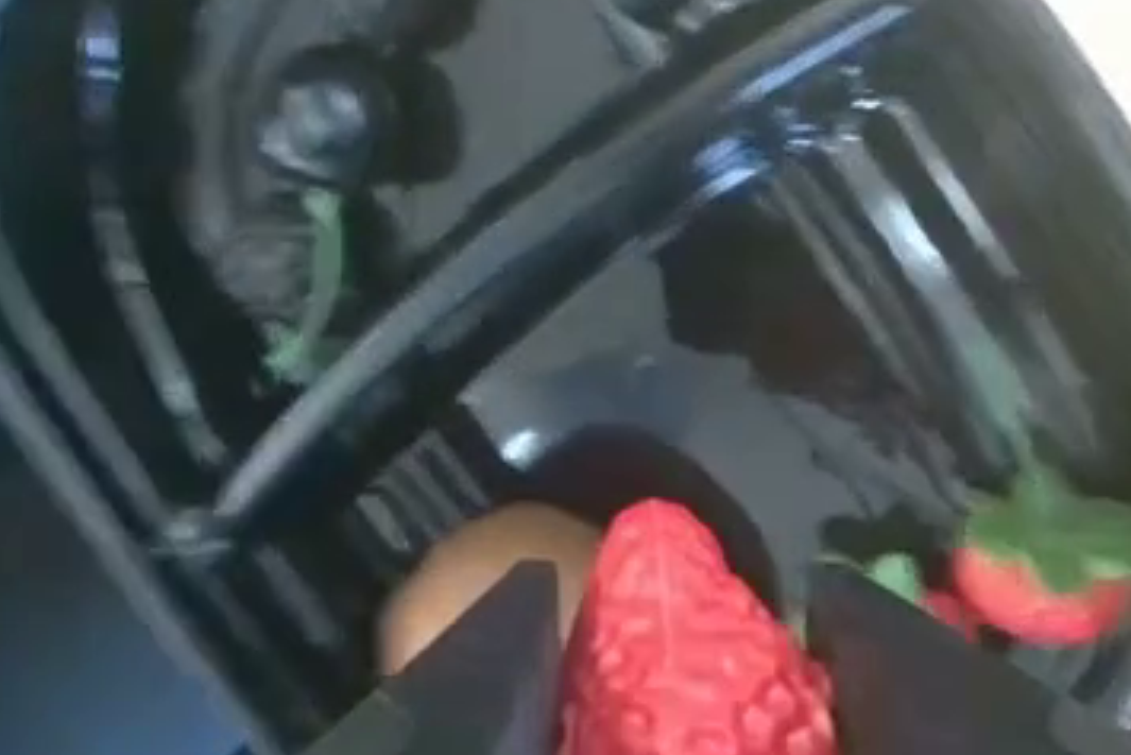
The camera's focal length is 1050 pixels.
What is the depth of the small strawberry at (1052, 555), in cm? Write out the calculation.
True span ≈ 2.1 cm
Endpoints: (1016, 634), (1079, 499)
Span in pixels = √((1079 - 1016)² + (634 - 499)²) = 149 px
Distance from the camera = focal length × true span / span in pixels = 1050 × 2.1 / 149 = 14.8 cm
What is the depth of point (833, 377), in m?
0.17
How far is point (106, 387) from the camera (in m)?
0.17
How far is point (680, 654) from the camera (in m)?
0.09
